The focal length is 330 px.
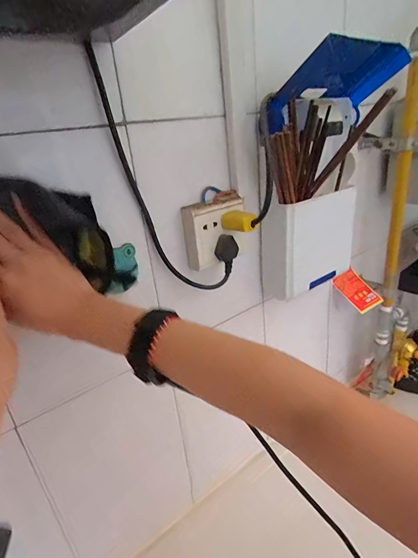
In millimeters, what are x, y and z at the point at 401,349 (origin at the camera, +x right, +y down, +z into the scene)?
(461, 169, 801)

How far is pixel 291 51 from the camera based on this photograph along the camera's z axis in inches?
28.51

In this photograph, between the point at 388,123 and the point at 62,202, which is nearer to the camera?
the point at 62,202

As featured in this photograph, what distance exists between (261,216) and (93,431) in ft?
1.560

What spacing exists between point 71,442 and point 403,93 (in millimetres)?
817

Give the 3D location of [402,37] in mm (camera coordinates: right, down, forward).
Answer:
(322, -401, 556)

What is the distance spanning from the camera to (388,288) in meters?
0.714

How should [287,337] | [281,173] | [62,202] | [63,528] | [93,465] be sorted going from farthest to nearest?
[287,337]
[93,465]
[63,528]
[281,173]
[62,202]

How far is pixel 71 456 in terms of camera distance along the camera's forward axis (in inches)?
22.36

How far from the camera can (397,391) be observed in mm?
877

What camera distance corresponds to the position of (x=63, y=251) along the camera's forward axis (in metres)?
0.336

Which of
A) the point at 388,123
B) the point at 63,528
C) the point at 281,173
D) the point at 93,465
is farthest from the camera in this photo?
the point at 388,123

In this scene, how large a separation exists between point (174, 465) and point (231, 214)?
47.2 cm

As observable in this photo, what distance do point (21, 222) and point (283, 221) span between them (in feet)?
1.094

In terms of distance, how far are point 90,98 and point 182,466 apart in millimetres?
598

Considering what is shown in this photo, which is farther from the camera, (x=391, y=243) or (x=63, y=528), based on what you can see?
(x=391, y=243)

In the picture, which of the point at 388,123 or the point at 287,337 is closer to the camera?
the point at 388,123

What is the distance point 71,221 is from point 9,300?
3.72 inches

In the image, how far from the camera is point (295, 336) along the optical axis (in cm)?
76.7

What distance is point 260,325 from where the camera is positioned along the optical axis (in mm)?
596

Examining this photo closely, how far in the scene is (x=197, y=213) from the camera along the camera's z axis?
1.384 ft

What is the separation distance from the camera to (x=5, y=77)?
1.003 feet

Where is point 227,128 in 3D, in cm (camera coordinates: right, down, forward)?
(2.4, -19.8, 44.1)
